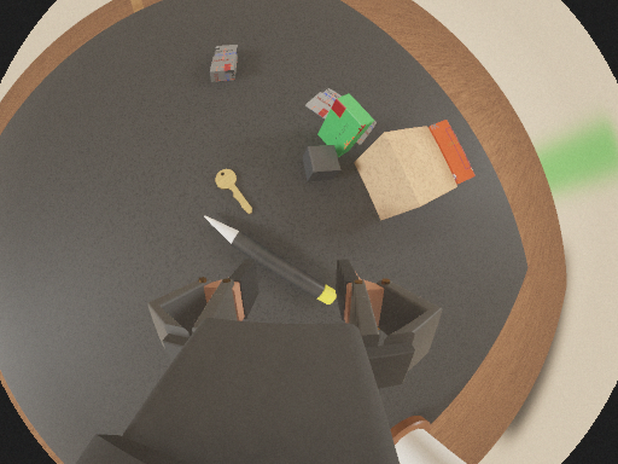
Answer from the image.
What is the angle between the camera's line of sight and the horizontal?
approx. 75°

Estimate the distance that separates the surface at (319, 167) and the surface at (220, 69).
approx. 185mm

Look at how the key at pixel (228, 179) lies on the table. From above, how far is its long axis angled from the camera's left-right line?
approx. 42°

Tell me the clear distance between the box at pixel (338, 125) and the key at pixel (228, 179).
approx. 105mm

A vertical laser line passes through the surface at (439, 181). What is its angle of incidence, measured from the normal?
approx. 0°

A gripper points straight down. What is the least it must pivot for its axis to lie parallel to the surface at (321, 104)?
approx. 90°

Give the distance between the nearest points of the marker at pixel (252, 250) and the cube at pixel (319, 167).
approx. 80mm

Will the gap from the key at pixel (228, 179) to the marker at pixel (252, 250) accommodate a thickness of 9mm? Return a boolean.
true

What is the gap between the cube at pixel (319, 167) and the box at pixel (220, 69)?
approx. 148mm

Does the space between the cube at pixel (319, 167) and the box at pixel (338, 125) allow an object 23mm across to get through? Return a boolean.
false

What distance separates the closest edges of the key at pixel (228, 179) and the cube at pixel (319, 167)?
approx. 63mm

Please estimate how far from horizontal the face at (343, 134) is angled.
approx. 90°

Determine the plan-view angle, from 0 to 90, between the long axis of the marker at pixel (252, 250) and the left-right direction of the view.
approx. 32°

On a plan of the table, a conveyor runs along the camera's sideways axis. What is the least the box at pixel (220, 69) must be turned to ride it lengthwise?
approx. 83°

